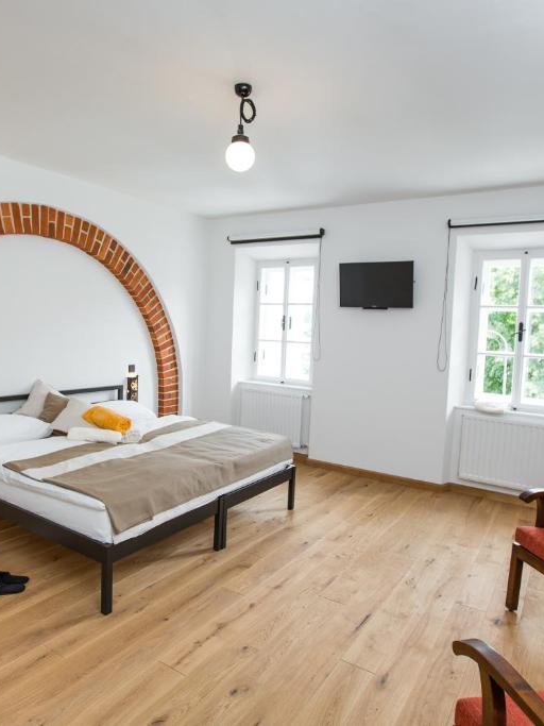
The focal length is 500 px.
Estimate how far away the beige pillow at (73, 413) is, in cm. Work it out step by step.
Edges: (86, 400), (61, 434)
Real span ≈ 31.8 cm
Apparent span = √((86 - 61)² + (434 - 400)²) = 42 px
Distance = focal length · real span / apparent span = 500 · 31.8 / 42 = 378.6 cm
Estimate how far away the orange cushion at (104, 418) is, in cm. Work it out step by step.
Edges: (83, 412), (131, 426)
Real span ≈ 37.6 cm
Apparent span = √((131 - 83)² + (426 - 412)²) = 50 px
Distance = focal length · real span / apparent span = 500 · 37.6 / 50 = 376.0 cm
